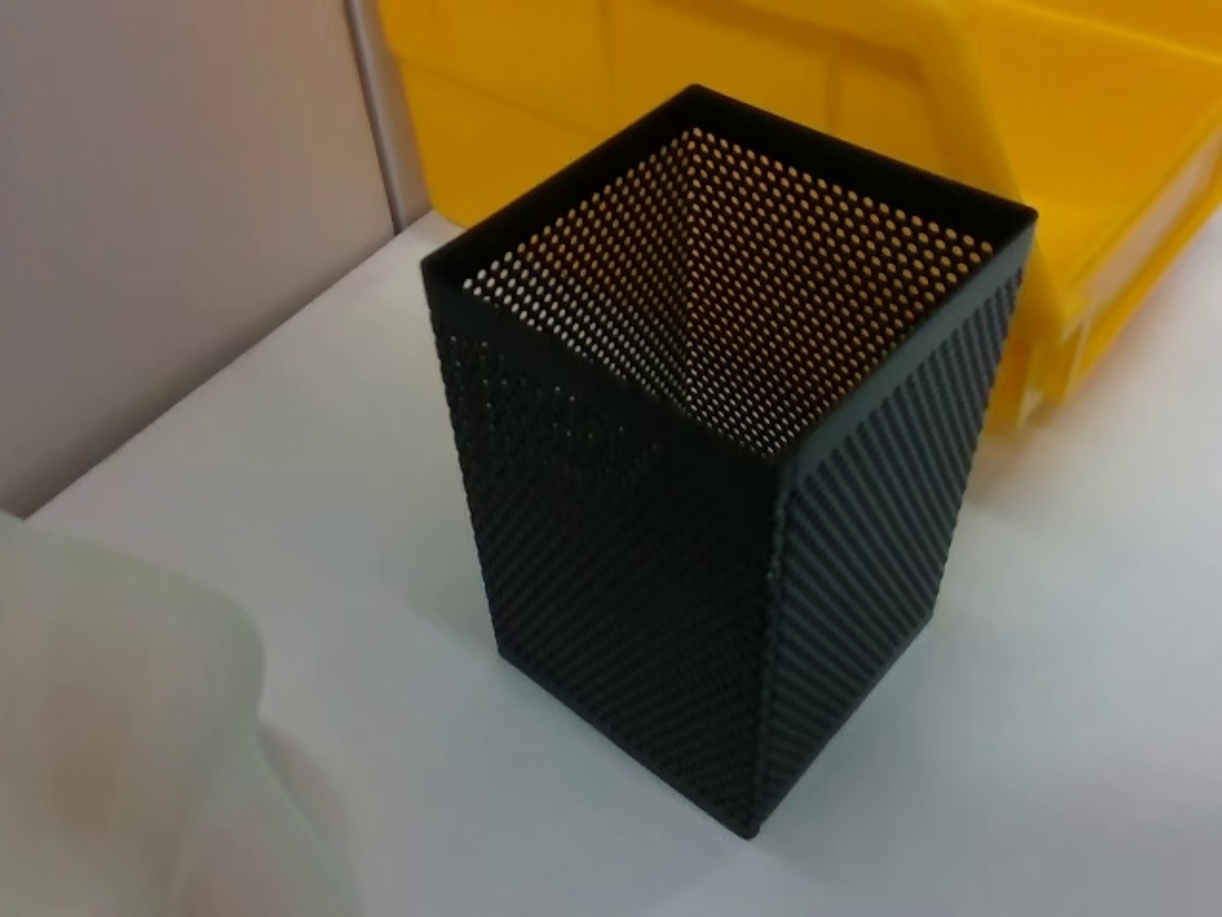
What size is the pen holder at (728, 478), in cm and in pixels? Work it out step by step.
Actual size ≈ 12.7 cm
Edges: (576, 713), (792, 125)
Size in pixels = √((792 - 576)² + (713 - 125)²) = 626 px
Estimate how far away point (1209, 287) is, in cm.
33.6
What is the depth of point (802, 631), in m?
0.191
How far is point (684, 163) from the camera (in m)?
0.226
